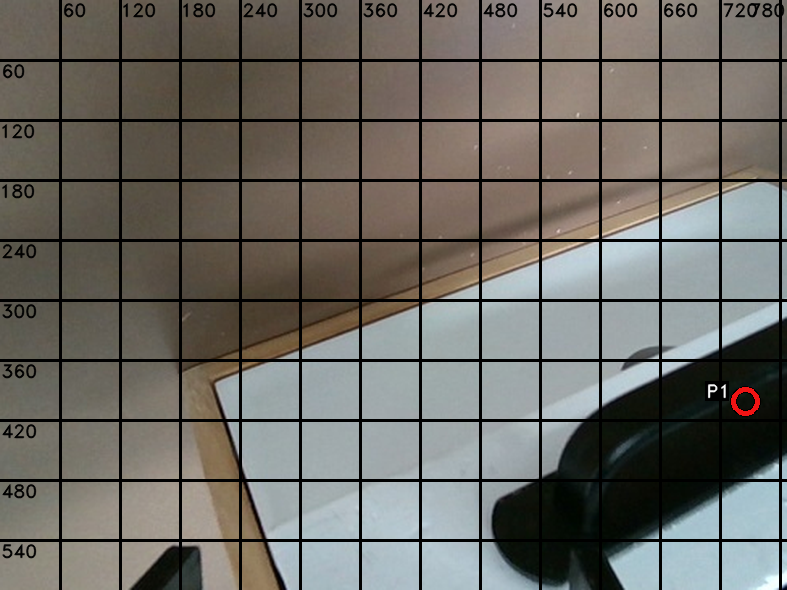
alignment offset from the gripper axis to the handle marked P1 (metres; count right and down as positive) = 0.11, -0.03
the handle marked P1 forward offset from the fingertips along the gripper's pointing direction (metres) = 0.04
